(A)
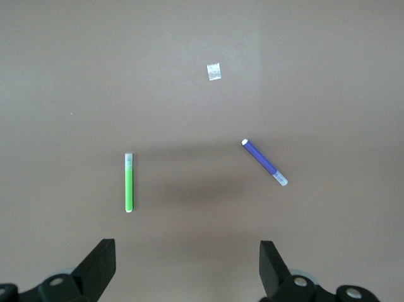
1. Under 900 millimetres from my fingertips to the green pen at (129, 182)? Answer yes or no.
yes
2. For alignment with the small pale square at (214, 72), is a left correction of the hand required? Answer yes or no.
no
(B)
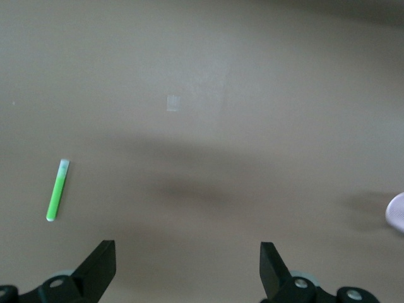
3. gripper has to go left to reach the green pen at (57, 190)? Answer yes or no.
yes
